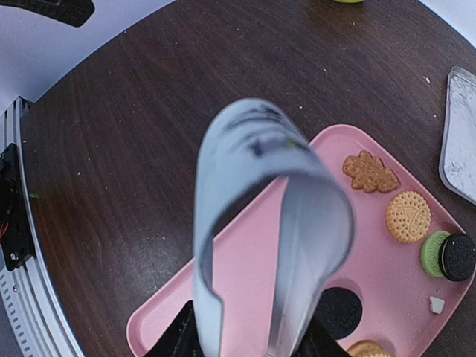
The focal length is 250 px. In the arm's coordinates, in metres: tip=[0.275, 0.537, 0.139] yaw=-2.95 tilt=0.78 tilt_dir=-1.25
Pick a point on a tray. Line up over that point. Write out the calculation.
Tray: at (382, 271)
Going straight down, the gripper lands at: (262, 288)
Offset right in the picture ≈ 0.109 m
Offset up in the picture ≈ 0.005 m
Picture right, in the arm's axes = (cos(yaw), sin(yaw)) = (cos(-2.95), sin(-2.95)) = (-0.982, -0.190)
Picture up, in the arm's axes = (-sin(yaw), cos(yaw)) = (0.190, -0.982)
Move = offset right × picture right + offset up × picture up = 0.109 × (-0.982, -0.190) + 0.005 × (0.190, -0.982) = (-0.106, -0.026) m
New position = tip + move = (0.275, 0.537) + (-0.106, -0.026) = (0.169, 0.511) m
Distance to move = √((-0.106)² + (-0.026)²) = 0.109 m
Lined up to begin with (within 0.02 m)? 0.109 ≥ 0.02, so no
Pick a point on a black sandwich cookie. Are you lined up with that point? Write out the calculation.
Black sandwich cookie: at (450, 262)
Going straight down, the gripper lands at: (262, 288)
Offset right in the picture ≈ 0.175 m
Offset up in the picture ≈ 0.003 m
Picture right, in the arm's axes = (cos(yaw), sin(yaw)) = (cos(-2.95), sin(-2.95)) = (-0.982, -0.190)
Picture up, in the arm's axes = (-sin(yaw), cos(yaw)) = (0.190, -0.982)
Move = offset right × picture right + offset up × picture up = 0.175 × (-0.982, -0.190) + 0.003 × (0.190, -0.982) = (-0.171, -0.036) m
New position = tip + move = (0.275, 0.537) + (-0.171, -0.036) = (0.104, 0.501) m
Distance to move = √((-0.171)² + (-0.036)²) = 0.175 m
Lined up (within 0.02 m)? 0.175 ≥ 0.02, so no
